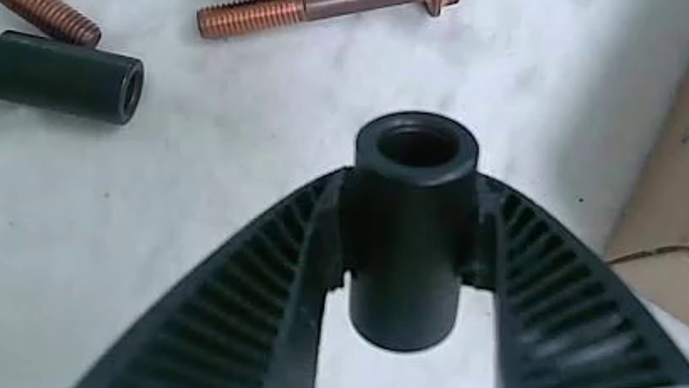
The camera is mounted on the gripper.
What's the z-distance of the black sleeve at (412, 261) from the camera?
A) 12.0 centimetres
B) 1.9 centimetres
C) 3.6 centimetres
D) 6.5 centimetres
A) 12.0 centimetres
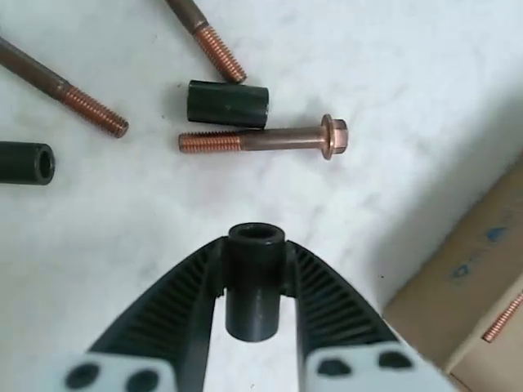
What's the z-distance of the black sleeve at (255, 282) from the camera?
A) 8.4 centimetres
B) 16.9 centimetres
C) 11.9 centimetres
C) 11.9 centimetres
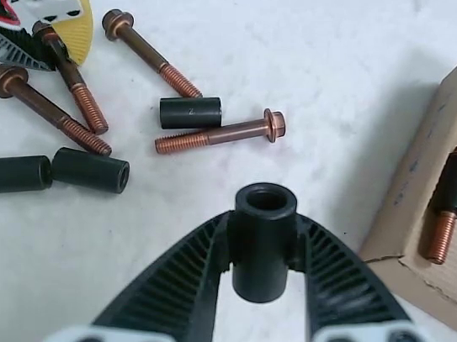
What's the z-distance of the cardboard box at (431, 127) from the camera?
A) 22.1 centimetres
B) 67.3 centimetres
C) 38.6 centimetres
A) 22.1 centimetres
